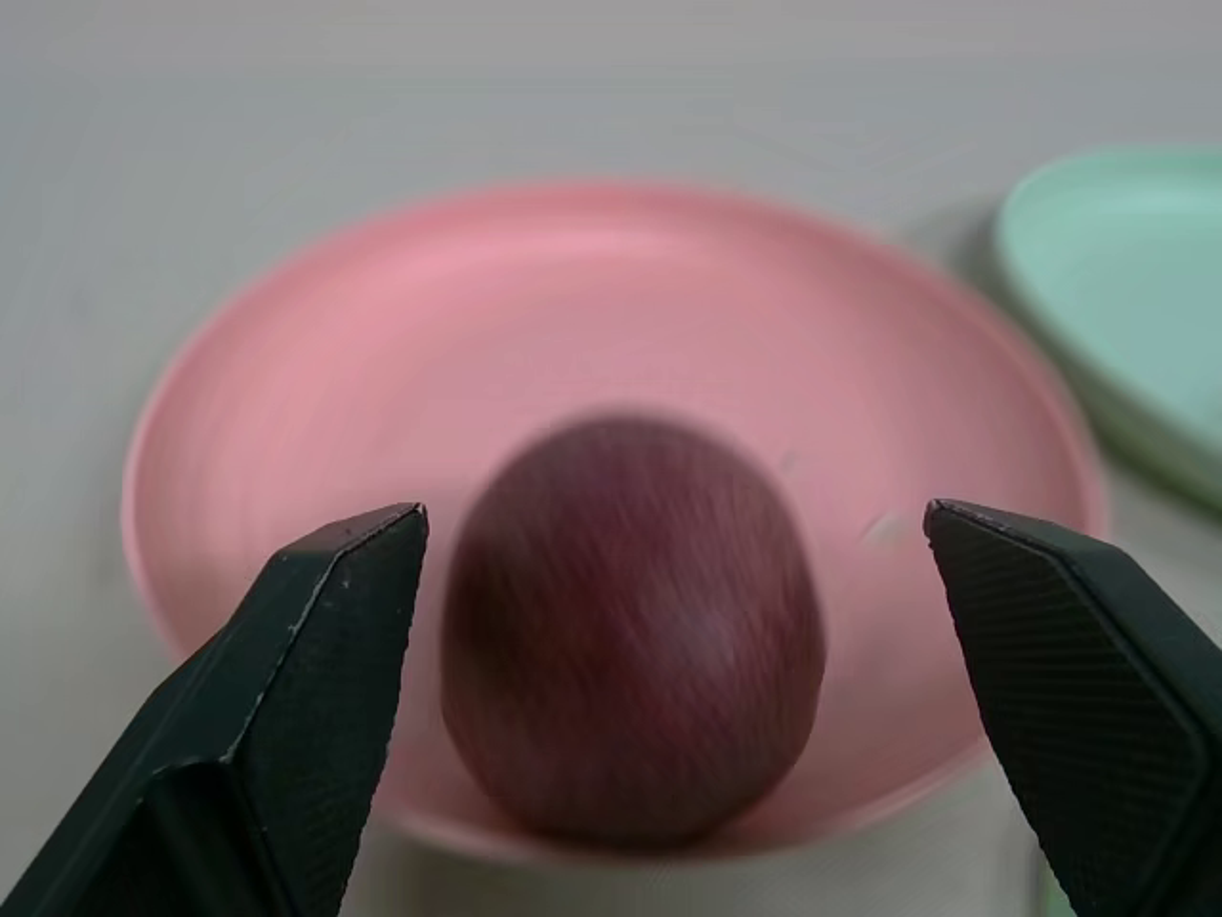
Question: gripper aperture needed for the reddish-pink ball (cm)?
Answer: ~5.2 cm.

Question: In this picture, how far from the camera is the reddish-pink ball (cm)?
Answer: ~8.9 cm.

